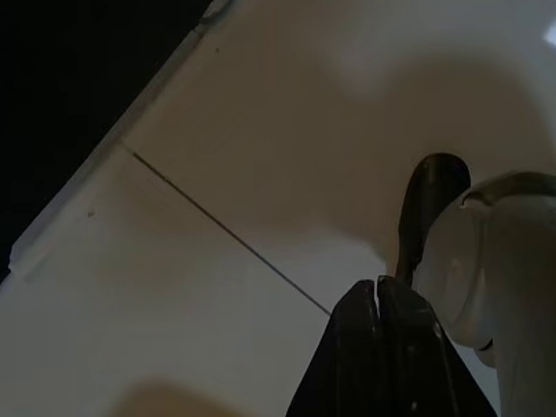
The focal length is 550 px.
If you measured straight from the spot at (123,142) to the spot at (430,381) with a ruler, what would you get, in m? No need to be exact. 0.56 m
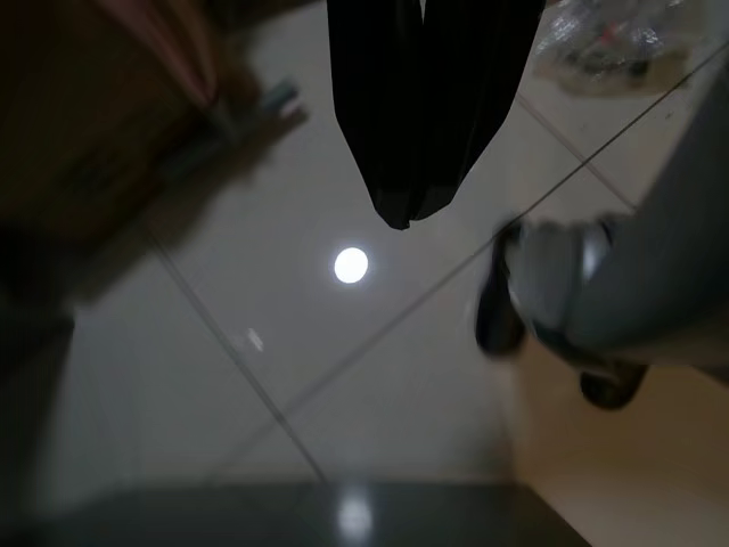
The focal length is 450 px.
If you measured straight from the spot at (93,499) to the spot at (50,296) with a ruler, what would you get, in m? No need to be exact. 0.37 m
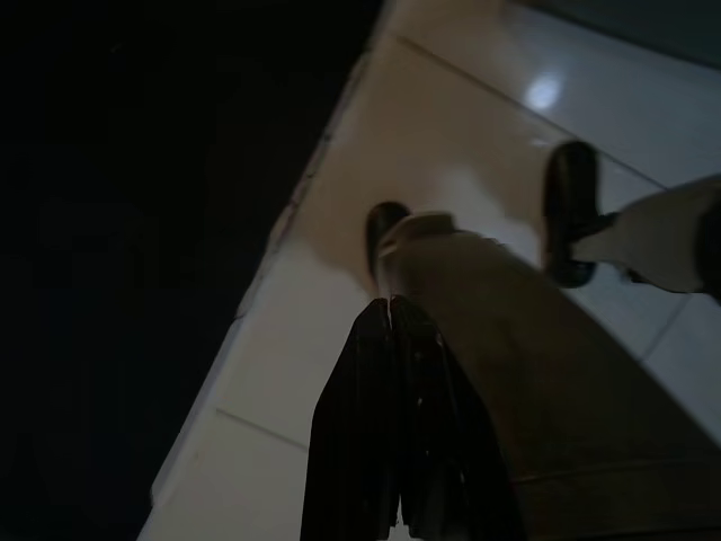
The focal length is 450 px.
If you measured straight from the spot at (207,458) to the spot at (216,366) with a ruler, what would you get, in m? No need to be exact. 0.15 m
